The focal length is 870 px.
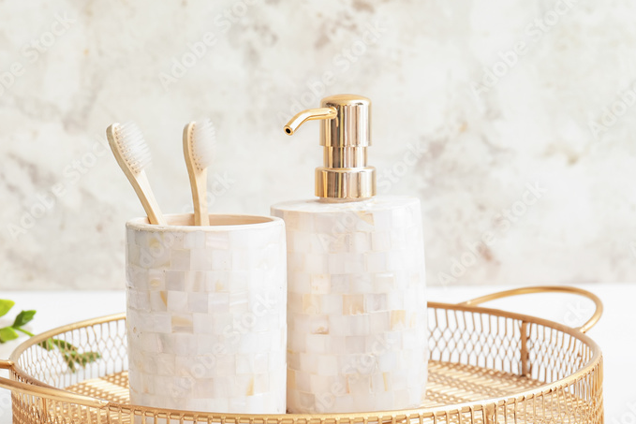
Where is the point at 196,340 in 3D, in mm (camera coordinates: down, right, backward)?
(72, -68, -482)

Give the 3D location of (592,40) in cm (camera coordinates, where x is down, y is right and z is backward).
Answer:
(-23, 37, -120)

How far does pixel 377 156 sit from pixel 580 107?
28cm

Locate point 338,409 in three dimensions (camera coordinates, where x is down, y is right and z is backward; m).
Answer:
(0.12, 0.01, -0.55)

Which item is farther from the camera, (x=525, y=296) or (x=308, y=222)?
(x=525, y=296)

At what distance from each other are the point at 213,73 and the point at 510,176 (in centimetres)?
43

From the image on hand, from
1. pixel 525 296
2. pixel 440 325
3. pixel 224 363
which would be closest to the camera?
pixel 224 363

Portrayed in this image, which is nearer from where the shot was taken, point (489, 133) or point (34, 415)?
point (34, 415)

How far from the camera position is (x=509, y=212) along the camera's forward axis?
1.23 meters

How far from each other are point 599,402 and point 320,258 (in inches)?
7.6

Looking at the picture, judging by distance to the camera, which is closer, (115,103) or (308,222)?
(308,222)

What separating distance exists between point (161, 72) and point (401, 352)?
70 centimetres

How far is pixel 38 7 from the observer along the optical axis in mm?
1127

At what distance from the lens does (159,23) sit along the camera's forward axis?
3.74ft

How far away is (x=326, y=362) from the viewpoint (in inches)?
21.5

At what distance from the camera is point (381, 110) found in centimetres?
118

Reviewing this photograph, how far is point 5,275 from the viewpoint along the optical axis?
1191mm

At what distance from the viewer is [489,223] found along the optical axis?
123 cm

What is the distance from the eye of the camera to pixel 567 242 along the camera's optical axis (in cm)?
125

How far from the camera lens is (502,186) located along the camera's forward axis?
1.22 metres

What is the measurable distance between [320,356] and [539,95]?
2.50 feet

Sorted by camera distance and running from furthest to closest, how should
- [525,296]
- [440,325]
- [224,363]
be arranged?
[525,296] > [440,325] > [224,363]

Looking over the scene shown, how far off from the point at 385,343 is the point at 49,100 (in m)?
0.76
